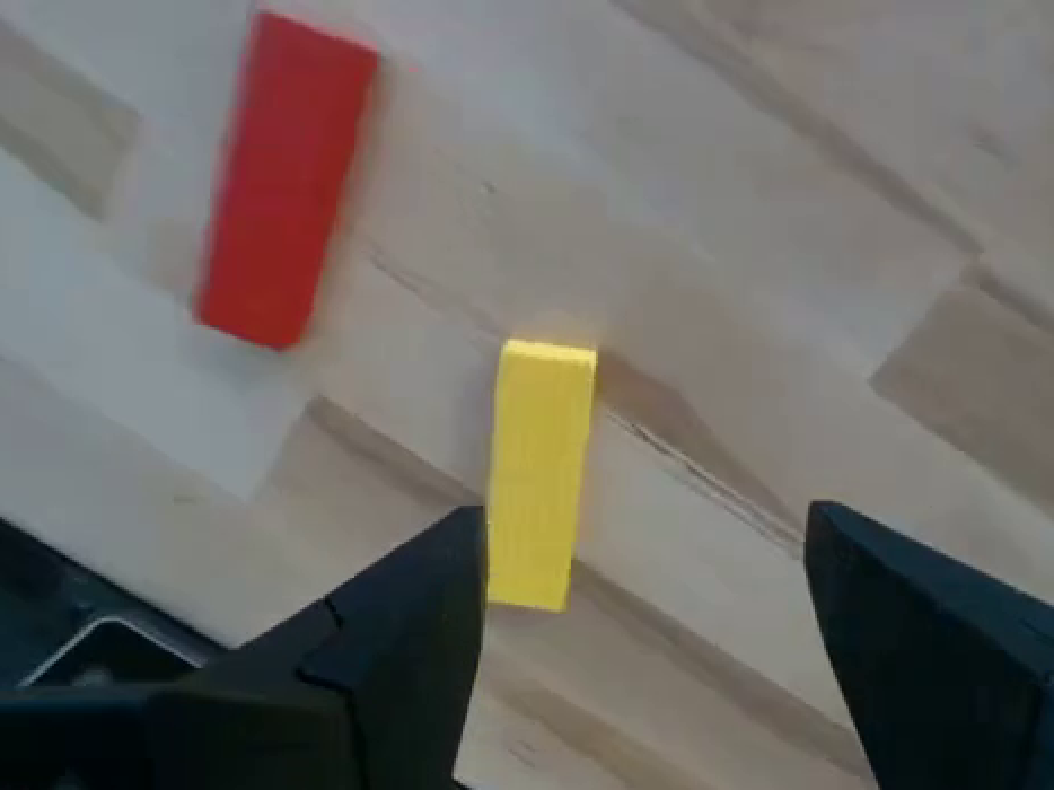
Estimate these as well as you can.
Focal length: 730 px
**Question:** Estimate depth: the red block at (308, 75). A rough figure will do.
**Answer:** Roughly 17 centimeters from the viewpoint.

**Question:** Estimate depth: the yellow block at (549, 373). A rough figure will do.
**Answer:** Roughly 19 centimeters from the viewpoint.

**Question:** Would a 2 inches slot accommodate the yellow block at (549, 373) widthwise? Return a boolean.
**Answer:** true

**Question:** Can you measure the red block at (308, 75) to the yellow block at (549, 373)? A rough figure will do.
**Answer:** Just about 9 centimeters.

